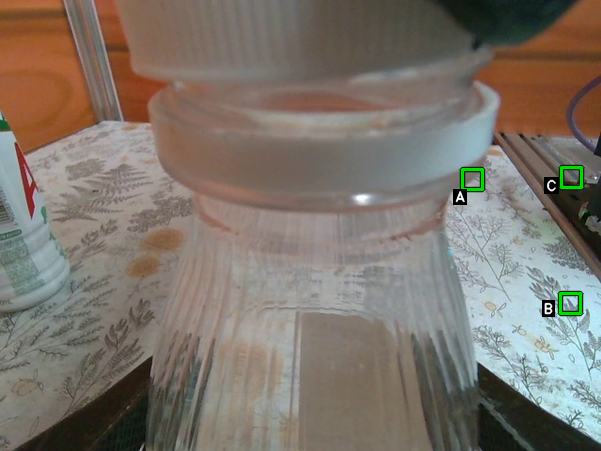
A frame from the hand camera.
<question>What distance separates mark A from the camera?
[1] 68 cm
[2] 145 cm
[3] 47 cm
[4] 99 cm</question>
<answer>3</answer>
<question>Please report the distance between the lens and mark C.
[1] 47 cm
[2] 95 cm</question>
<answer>1</answer>
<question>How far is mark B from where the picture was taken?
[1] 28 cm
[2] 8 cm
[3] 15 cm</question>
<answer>1</answer>
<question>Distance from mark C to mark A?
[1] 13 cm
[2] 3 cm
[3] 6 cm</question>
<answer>1</answer>
